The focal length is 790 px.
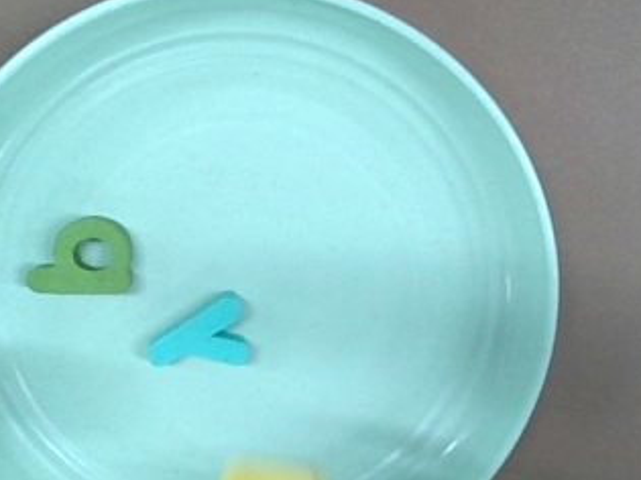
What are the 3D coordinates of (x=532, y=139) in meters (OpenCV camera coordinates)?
(0.071, -0.033, 0.267)

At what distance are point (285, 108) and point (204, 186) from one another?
0.036 metres

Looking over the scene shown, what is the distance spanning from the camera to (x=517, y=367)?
0.258 meters

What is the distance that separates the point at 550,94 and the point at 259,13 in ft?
0.330

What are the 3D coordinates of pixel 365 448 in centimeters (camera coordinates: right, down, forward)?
(1.6, 7.4, 27.4)

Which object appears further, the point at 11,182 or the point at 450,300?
the point at 450,300

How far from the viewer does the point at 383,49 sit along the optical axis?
0.780 feet

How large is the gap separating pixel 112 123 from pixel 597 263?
0.558ft

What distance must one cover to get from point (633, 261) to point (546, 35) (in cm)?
8.5

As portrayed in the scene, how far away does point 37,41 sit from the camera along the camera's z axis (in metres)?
0.218

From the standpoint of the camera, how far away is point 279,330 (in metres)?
0.265

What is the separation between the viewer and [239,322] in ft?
0.862

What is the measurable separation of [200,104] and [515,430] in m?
0.146

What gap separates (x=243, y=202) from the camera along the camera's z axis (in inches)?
10.04

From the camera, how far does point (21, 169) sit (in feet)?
0.778

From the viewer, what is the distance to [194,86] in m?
0.244

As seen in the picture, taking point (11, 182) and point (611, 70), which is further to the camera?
point (611, 70)

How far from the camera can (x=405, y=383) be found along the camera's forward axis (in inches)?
10.68

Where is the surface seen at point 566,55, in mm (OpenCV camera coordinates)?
(81, -60, 263)

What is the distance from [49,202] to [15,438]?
78mm

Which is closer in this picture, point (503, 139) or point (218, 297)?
point (503, 139)
